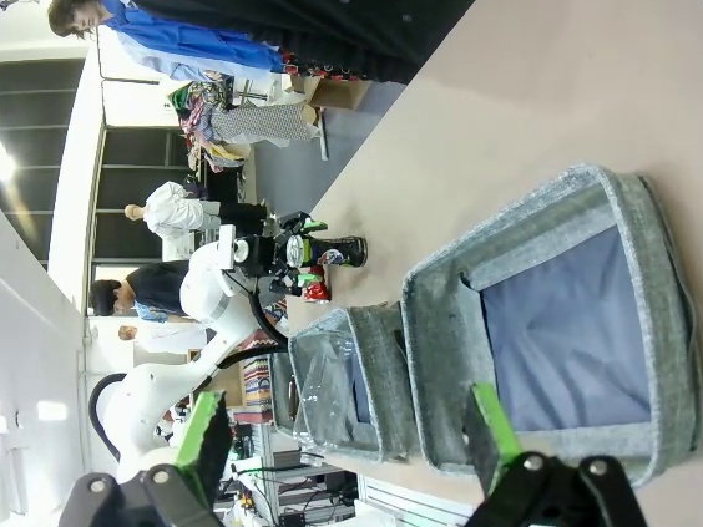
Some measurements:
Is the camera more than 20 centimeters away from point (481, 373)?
Yes.
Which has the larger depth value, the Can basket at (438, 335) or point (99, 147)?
Point (99, 147).
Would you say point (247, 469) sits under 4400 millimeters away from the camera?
Yes.
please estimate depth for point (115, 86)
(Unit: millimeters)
4883 millimeters.
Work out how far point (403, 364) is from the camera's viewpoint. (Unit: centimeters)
57.9 centimeters.
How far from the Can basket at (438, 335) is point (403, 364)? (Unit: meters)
0.100 meters.
